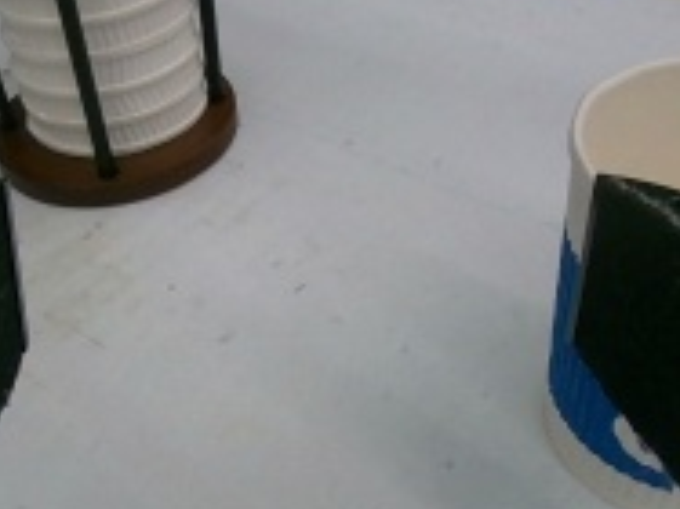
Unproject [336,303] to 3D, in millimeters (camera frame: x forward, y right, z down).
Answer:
(263, -2, 16)

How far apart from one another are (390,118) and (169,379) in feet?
0.533

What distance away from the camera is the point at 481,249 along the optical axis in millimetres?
283

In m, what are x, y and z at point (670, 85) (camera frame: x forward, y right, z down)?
(0.194, 0.075, -0.039)

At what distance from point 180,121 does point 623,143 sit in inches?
7.12

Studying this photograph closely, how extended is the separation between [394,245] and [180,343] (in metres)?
0.084

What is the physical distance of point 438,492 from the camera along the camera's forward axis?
211 mm

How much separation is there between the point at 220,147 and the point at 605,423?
7.51 inches

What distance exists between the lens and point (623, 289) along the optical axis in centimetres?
10.4

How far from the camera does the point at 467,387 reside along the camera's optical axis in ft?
0.779

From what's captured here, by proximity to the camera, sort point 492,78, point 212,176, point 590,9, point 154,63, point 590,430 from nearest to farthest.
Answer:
1. point 590,430
2. point 154,63
3. point 212,176
4. point 492,78
5. point 590,9

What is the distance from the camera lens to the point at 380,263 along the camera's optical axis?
27.8 centimetres

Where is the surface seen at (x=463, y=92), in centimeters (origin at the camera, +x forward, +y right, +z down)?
(36.2, 5.3, -7.2)

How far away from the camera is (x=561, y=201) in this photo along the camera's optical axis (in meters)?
0.302

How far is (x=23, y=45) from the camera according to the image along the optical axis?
0.282 metres

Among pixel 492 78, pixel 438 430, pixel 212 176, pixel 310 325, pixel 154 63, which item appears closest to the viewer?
pixel 438 430

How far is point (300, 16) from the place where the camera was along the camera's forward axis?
0.423m

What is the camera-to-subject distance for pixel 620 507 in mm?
209

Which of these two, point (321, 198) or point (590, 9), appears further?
point (590, 9)

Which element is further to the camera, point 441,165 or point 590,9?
point 590,9

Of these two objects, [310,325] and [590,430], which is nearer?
[590,430]

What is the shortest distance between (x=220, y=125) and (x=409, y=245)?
9.8 centimetres

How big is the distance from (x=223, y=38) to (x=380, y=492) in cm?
27.3
